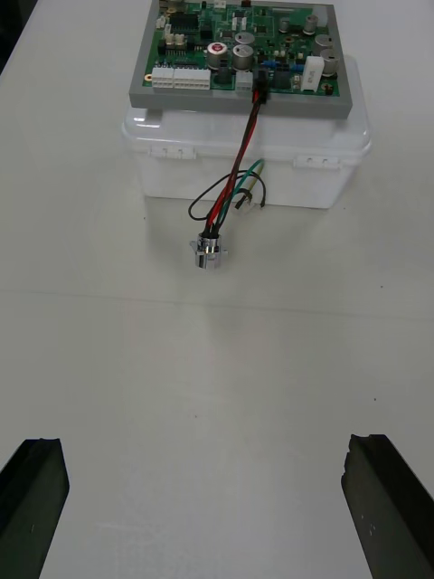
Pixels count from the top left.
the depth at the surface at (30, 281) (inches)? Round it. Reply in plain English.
Its depth is about 15 in.
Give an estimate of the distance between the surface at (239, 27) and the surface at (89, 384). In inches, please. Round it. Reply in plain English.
Roughly 15 in.
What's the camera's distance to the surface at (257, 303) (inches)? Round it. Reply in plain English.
I'd estimate 15 in.
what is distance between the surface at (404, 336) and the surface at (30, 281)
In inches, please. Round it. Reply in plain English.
Looks like 16 in.
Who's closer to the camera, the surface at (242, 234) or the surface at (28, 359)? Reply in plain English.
The surface at (28, 359) sits closer.
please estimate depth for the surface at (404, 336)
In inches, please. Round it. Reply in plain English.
14 in or so.
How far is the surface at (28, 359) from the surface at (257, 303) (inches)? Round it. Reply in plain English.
Best guess: 9 in.
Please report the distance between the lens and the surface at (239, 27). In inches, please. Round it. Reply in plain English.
It's roughly 14 in from the lens.
